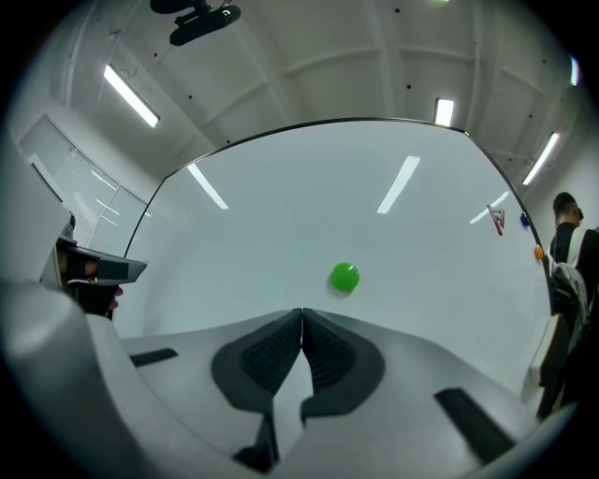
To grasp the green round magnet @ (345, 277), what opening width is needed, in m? about 0.031 meters
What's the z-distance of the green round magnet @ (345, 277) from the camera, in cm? about 14.5 centimeters
